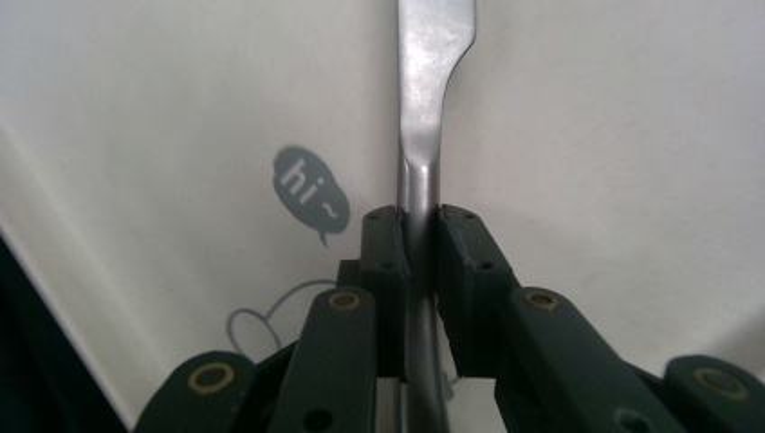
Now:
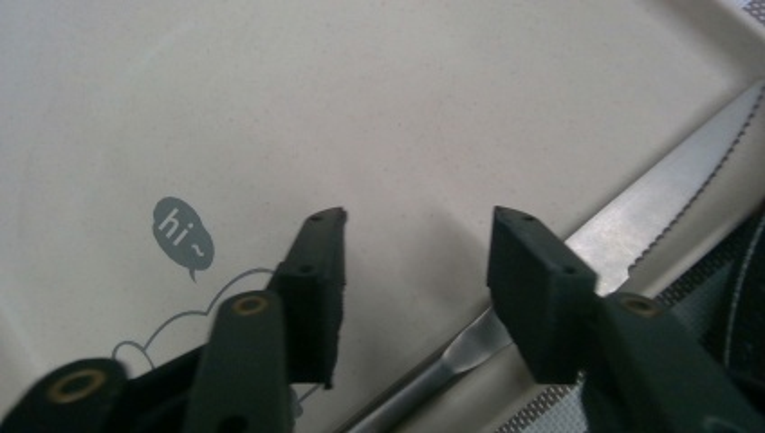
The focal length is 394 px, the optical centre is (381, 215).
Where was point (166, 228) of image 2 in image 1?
[291, 182]
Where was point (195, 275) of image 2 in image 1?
[327, 239]
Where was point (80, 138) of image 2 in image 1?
[177, 66]
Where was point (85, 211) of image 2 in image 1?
[188, 157]
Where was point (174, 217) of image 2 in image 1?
[299, 170]
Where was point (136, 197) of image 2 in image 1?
[251, 143]
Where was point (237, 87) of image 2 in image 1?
[379, 15]
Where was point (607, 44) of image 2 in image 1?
out of view
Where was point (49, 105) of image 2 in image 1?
[137, 23]
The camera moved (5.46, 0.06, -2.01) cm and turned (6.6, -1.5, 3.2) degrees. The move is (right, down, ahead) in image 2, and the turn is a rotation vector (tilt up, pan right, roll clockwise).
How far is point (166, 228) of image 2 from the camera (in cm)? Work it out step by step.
In image 1: (291, 182)
Lens distortion: small
With the camera's turn undone = (291, 182) rotated by (-6.6, 1.5, -3.2) degrees = (302, 232)
Shift in x = 302 − 166 = 136 px
Pixels from centre = 302 − 381 = -79 px
Depth = (focal length × move right − pixels from centre × move ahead) ÷ shift = (394 × 5.46 − (-79) × (-2.01)) ÷ 136 = (2151.24 − 158.79) ÷ 136 = 1992.45 ÷ 136 = 14.7 cm
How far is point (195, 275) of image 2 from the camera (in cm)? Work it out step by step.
In image 1: (327, 239)
Lens distortion: small
With the camera's turn undone = (327, 239) rotated by (-6.6, 1.5, -3.2) degrees = (340, 288)
Shift in x = 340 − 195 = 145 px
Pixels from centre = 340 − 381 = -41 px
Depth = (focal length × move right − pixels from centre × move ahead) ÷ shift = (394 × 5.46 − (-41) × (-2.01)) ÷ 145 = (2151.24 − 82.41) ÷ 145 = 2068.83 ÷ 145 = 14.3 cm
